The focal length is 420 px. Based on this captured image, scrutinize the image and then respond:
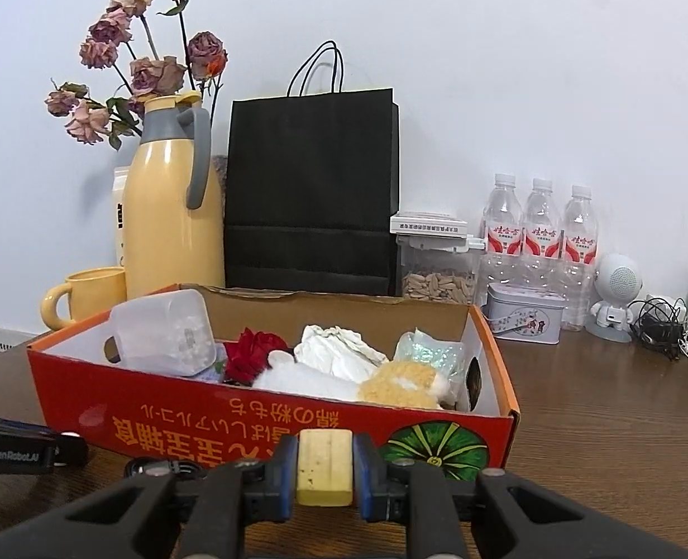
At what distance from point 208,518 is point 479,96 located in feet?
2.28

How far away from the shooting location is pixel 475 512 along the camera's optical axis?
0.08 m

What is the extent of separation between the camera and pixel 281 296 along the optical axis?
0.43 m

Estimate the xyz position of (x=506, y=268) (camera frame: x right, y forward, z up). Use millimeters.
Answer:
(246, 598, 23)

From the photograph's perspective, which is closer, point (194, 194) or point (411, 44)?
point (194, 194)

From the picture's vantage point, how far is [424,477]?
84mm

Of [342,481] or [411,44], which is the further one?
[411,44]

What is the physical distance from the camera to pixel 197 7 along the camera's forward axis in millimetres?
680

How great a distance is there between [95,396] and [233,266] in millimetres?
412

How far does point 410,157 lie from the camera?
65.6 cm

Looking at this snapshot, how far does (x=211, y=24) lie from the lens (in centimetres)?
68.2

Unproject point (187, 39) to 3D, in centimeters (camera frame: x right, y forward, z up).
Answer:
(-30.1, 69.7, 50.0)

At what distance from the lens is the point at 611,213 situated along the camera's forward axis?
1.936 feet

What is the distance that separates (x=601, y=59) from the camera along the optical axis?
54.4 cm

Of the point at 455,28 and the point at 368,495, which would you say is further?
the point at 455,28

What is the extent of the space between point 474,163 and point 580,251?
0.704 feet

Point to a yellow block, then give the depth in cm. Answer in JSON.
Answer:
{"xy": [325, 466], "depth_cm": 10.3}

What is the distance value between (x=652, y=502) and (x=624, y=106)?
0.64 meters
